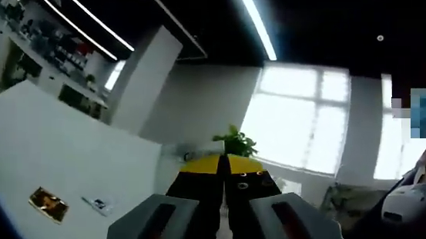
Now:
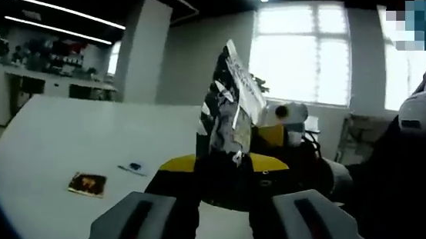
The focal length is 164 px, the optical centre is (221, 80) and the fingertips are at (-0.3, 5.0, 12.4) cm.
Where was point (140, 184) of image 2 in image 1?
[101, 223]
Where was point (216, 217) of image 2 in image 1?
out of view
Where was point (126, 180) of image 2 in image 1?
[88, 216]
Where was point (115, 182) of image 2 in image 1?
[75, 214]
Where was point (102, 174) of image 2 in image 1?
[63, 199]
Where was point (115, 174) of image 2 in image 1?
[77, 205]
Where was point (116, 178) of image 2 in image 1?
[77, 210]
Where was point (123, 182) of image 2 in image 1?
[84, 216]
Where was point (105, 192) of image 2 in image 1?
[63, 220]
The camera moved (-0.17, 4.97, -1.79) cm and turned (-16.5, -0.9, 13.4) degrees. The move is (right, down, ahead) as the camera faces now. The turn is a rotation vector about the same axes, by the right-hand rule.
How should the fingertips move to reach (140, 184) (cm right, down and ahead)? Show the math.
Match in image 1: (101, 223)
Lens distortion: too large to triangulate
Depth ≈ 21.7 cm
Right of the camera ≈ -14.0 cm
Down from the camera ≈ 18.0 cm
From the fingertips = (right, down, depth) - fingertips = (-14.0, 18.0, 21.7) - (-0.3, 5.0, 12.4) = (-13.7, 13.0, 9.3) cm
If I closed now, would that point be between the fingertips? no
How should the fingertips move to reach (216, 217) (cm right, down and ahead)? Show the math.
Match in image 1: out of view, so can't triangulate
Depth ≈ 17.3 cm
Right of the camera ≈ -0.7 cm
Down from the camera ≈ 19.5 cm
From the fingertips = (right, down, depth) - fingertips = (-0.7, 19.5, 17.3) - (-0.3, 5.0, 12.4) = (-0.4, 14.5, 4.9) cm
If I closed now, would that point be between the fingertips? no
